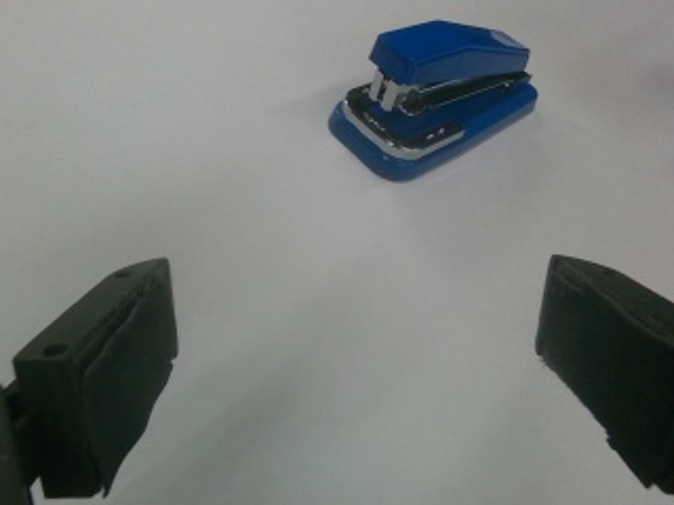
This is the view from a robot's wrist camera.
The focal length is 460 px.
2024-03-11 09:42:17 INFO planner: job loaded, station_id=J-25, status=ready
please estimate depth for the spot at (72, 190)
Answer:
about 18.4 centimetres
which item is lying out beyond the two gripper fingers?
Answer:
a blue stapler
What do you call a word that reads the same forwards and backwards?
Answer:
a palindrome
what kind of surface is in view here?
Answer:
plain white surface
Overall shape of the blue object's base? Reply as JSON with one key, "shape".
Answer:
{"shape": "rounded rectangle"}
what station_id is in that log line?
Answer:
J-25
